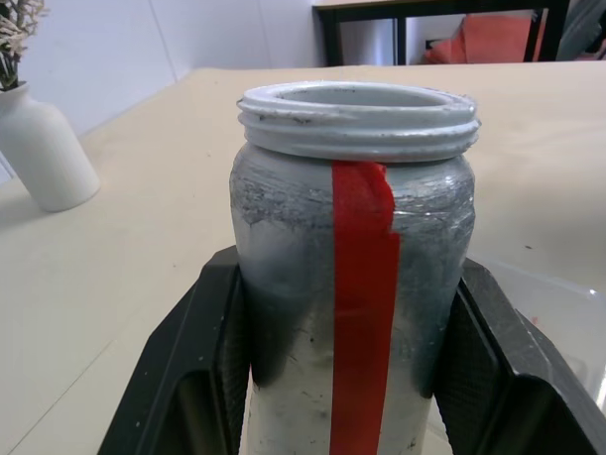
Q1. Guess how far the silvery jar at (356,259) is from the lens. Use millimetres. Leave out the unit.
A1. 60

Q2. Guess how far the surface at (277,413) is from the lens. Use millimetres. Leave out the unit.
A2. 79

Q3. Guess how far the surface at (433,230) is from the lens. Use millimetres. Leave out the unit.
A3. 61

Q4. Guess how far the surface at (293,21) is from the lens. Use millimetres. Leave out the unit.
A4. 997

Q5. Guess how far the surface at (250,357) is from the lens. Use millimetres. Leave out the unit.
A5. 81

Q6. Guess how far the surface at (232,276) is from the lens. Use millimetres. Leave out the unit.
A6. 75

